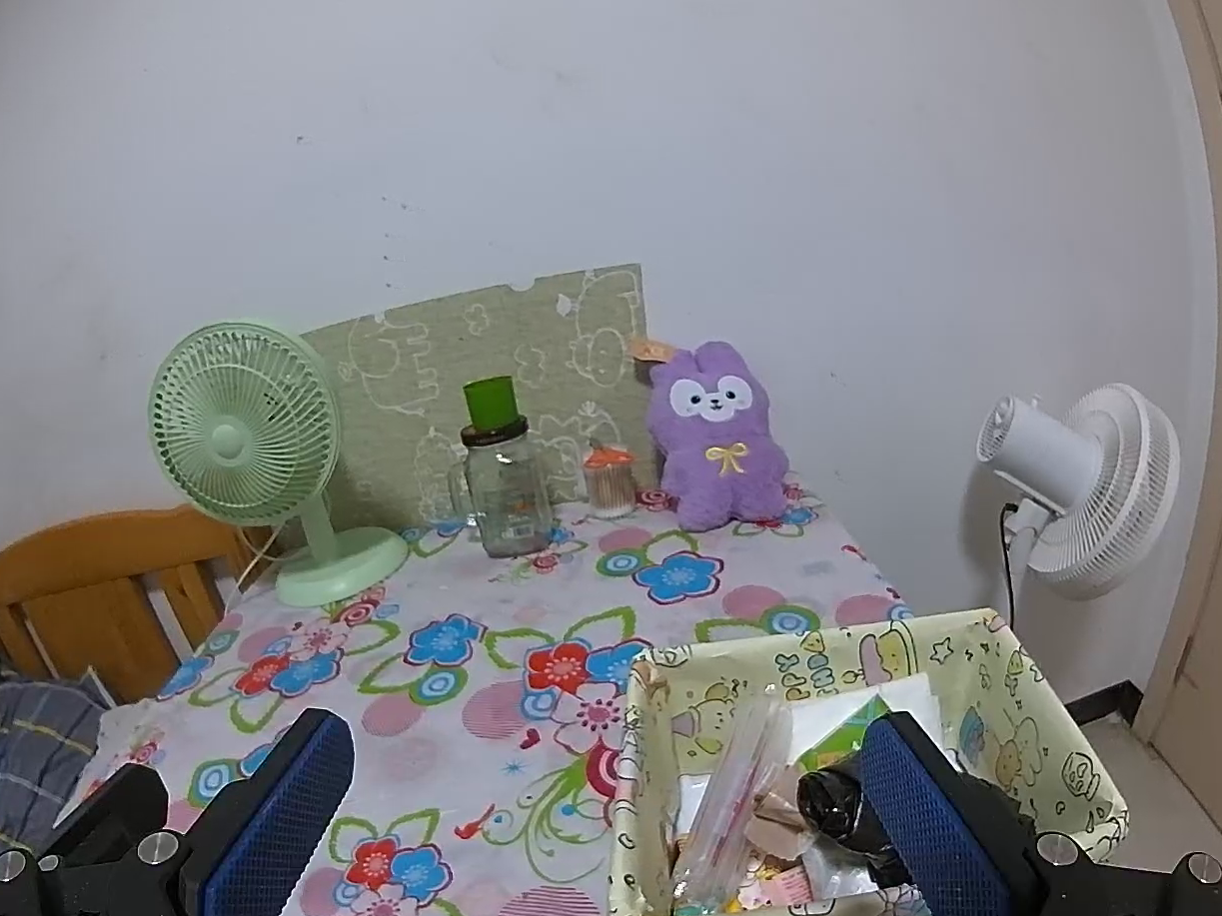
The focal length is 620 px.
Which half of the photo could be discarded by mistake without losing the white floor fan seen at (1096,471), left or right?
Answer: left
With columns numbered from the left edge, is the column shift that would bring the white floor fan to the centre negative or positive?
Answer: negative
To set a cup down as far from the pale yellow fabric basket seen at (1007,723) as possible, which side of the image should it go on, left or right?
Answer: left
